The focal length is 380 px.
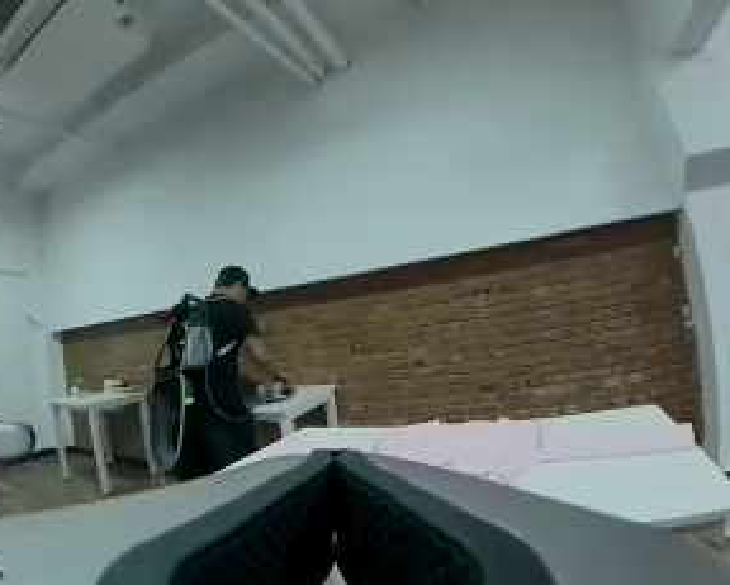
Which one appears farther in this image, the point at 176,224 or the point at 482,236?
the point at 176,224

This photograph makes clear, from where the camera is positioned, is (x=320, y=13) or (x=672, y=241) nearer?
(x=672, y=241)

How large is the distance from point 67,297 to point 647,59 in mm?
5083

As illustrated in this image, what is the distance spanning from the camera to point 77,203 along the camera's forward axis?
333.0 cm

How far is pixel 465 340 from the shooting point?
2.124m

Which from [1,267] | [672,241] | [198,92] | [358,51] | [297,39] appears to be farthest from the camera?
[1,267]

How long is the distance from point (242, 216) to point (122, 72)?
1.515 m

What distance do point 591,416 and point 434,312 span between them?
4.025 ft

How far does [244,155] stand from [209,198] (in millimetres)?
428

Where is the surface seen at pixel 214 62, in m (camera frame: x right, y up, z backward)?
(-1.073, 1.665, -2.351)

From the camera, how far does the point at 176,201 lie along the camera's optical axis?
2759 millimetres

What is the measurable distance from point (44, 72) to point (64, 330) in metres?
2.864

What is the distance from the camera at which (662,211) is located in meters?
1.647

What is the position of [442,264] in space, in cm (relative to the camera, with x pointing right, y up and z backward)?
(44.5, 15.8, -217.6)

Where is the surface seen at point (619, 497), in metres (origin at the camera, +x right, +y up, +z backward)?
(0.462, -0.372, -0.586)

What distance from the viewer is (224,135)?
2.591m

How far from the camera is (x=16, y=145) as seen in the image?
2.719 m

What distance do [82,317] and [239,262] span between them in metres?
2.145

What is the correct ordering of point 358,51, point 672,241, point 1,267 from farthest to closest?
point 1,267 → point 358,51 → point 672,241

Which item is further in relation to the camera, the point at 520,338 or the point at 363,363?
the point at 363,363

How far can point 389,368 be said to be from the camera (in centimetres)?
227.7

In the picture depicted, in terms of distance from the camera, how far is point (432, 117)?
206.3 cm

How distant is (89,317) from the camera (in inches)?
126.00
